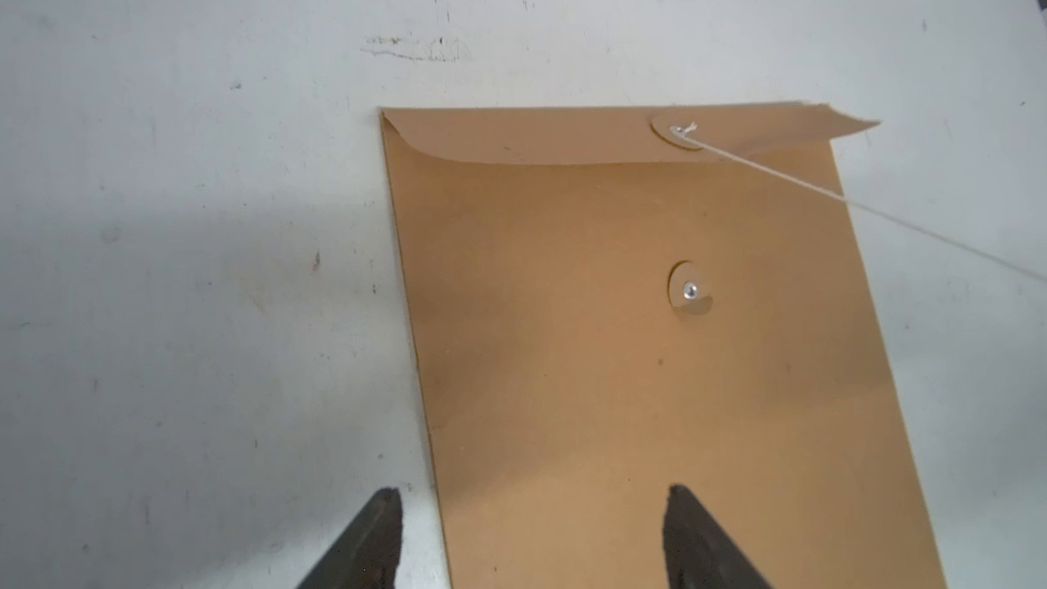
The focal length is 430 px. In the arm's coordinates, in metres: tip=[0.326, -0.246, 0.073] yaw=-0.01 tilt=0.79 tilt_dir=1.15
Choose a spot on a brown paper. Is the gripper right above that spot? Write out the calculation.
Brown paper: pixel (595, 397)
Going straight down, the gripper lands at: (437, 443)
Gap right in the picture ≈ 0.064 m
Gap up in the picture ≈ 0.012 m
Picture right, in the arm's axes = (cos(yaw), sin(yaw)) = (cos(-0.01), sin(-0.01)) = (1.000, -0.010)
Picture up, in the arm's axes = (-sin(yaw), cos(yaw)) = (0.010, 1.000)
Move = gap right × picture right + gap up × picture up = 0.064 × (1.000, -0.010) + 0.012 × (0.010, 1.000) = (0.064, 0.011) m
New position = tip + move = (0.326, -0.246) + (0.064, 0.011) = (0.390, -0.235) m
Length of the move = √(0.064² + 0.011²) = 0.065 m
Lined up (within 0.02 m)? 0.065 ≥ 0.02, so no
